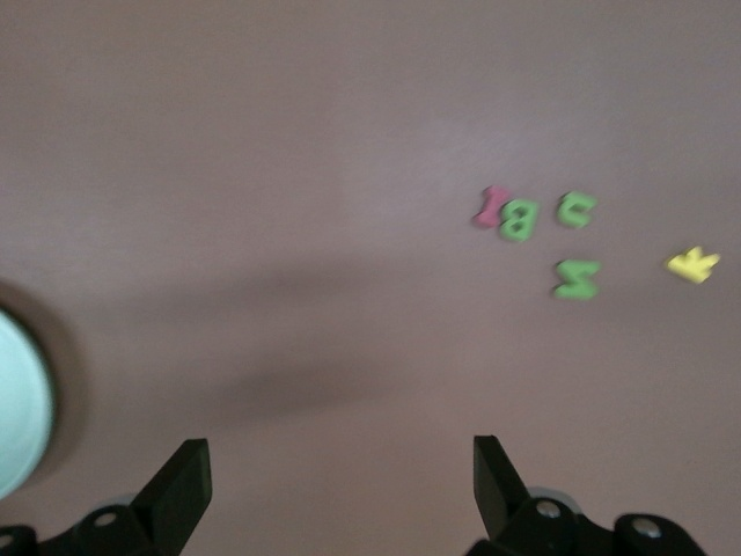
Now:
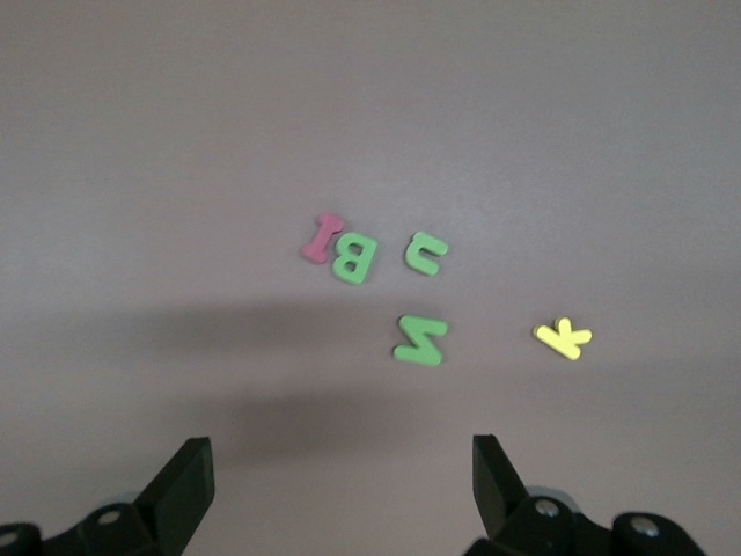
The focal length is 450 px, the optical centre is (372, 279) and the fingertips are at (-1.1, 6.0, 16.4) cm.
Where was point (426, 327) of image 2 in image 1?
[581, 268]
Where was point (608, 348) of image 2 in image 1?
[735, 266]
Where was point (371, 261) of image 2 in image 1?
[533, 220]
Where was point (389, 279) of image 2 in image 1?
[549, 233]
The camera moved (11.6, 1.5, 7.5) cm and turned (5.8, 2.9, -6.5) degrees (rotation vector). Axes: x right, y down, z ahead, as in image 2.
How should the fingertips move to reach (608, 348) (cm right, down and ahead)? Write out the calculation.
In image 1: (735, 266)
Lens distortion: small
Without the rotation = (735, 266) rotated by (-5.8, -2.9, 6.5) degrees = (698, 350)
Parallax in x = 698 - 608 = 90 px
Pixels from centre = 698 - 372 = 326 px
Depth = (focal length * move right - pixels from centre * move ahead) / parallax = (450 * 11.6 - 326 * 7.5) / 90 = (5220 - 2445) / 90 = 2775 / 90 = 30.8 cm
Right of the camera: about 16.3 cm
Down from the camera: about 4.7 cm
From the fingertips = (right, down, depth) - fingertips = (16.3, 4.7, 30.8) - (-1.1, 6.0, 16.4) = (17.4, -1.3, 14.4) cm
Is that point where the fingertips would close? no
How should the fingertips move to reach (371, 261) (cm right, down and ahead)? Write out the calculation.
In image 1: (533, 220)
Lens distortion: small
Without the rotation = (533, 220) rotated by (-5.8, -2.9, 6.5) degrees = (510, 283)
Parallax in x = 510 - 371 = 139 px
Pixels from centre = 510 - 372 = 138 px
Depth = (focal length * move right - pixels from centre * move ahead) / parallax = (450 * 11.6 - 138 * 7.5) / 139 = (5220 - 1035) / 139 = 4185 / 139 = 30.1 cm
Right of the camera = (x - centre x) * depth / focal length = (371 - 372) * 30.1 / 450 = -0.1 cm
Down from the camera = (y - centre y) * depth / focal length = (261 - 279) * 30.1 / 450 = -1.2 cm
From the fingertips = (right, down, depth) - fingertips = (-0.1, -1.2, 30.1) - (-1.1, 6.0, 16.4) = (1.0, -7.2, 13.7) cm
Is that point where the fingertips would close? no
